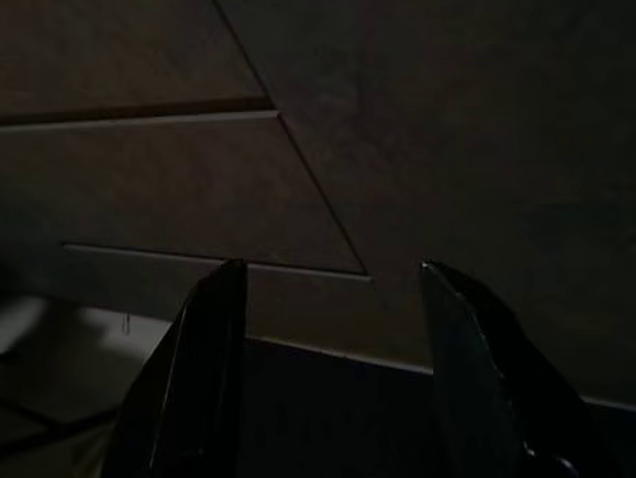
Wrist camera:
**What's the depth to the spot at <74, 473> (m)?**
0.919m

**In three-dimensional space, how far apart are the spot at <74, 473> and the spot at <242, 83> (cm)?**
79.3cm

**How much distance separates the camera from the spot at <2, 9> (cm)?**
39.6cm

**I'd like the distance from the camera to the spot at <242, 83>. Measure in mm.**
391mm

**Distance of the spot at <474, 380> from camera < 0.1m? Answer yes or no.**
yes

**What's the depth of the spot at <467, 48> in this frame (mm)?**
313mm

